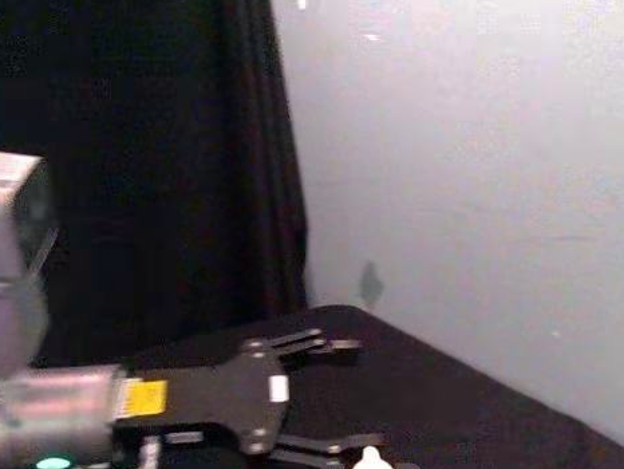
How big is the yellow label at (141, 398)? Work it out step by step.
Real size: about 2.3 cm
Edge pixels: (125, 400), (165, 397)
Apparent size = sqrt((165 - 125)^2 + (400 - 397)^2) = 40 px
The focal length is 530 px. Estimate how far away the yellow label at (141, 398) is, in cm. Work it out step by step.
Distance from the camera = focal length * real size / apparent size = 530 * 2.3 / 40 = 30.5 cm
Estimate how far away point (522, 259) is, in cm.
50.7
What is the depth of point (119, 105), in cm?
81.4
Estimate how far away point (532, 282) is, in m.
0.504
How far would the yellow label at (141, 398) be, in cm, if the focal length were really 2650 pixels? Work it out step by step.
Distance from the camera = focal length * real size / apparent size = 2650 * 2.3 / 40 = 152.4 cm
